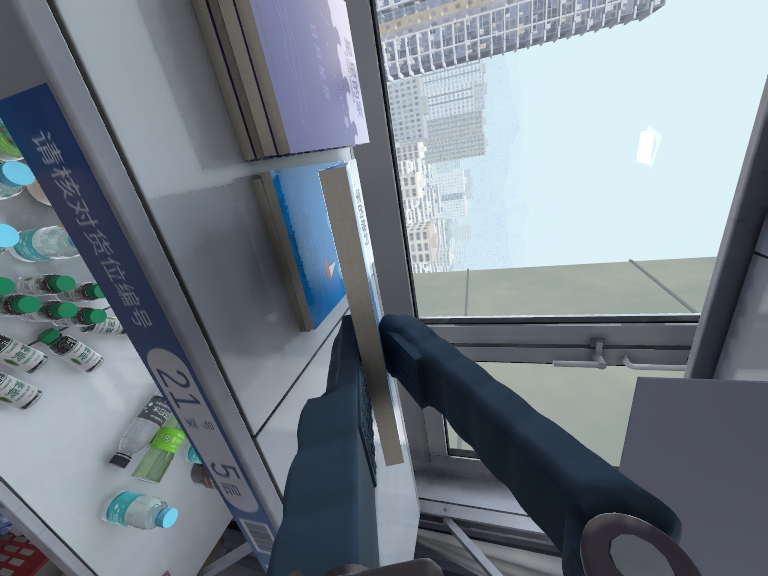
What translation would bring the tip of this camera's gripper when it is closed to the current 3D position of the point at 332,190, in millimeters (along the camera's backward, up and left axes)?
(80, 69, 7)

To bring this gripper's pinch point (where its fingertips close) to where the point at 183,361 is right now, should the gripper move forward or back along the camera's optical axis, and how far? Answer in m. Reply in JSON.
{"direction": "forward", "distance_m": 0.023}

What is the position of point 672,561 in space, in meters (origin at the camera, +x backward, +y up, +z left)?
(-0.067, -0.059, -0.062)

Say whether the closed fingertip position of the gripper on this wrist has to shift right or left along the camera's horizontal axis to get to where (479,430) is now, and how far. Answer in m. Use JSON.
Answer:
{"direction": "right", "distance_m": 0.049}

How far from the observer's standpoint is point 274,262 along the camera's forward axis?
31.2 centimetres

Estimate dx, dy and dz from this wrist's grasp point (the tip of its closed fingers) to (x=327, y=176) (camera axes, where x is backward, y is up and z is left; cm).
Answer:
(8.2, 7.4, 0.9)

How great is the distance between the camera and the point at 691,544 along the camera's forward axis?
172 mm

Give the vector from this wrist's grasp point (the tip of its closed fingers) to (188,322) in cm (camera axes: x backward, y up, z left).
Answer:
(-1.7, 0.7, 12.4)

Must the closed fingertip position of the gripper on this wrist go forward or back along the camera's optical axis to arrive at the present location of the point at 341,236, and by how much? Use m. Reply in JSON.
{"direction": "back", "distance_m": 0.072}

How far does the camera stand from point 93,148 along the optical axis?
16.8 centimetres

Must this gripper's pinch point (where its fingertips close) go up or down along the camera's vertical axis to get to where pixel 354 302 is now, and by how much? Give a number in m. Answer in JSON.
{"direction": "up", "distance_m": 0.025}

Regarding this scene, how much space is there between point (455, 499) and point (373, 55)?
1.366 metres

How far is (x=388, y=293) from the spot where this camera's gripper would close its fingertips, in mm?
721

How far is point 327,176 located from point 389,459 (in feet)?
0.514

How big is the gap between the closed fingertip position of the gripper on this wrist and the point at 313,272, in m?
0.162

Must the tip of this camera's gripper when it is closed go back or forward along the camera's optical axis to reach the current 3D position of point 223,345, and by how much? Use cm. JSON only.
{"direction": "forward", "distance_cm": 4.6}

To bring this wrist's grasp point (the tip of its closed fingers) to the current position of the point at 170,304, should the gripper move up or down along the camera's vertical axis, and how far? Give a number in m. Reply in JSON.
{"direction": "up", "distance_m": 0.020}

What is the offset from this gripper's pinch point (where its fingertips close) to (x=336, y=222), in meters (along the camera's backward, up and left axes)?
(0.075, 0.058, 0.006)

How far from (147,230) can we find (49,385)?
655 mm

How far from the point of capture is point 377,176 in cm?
78.3
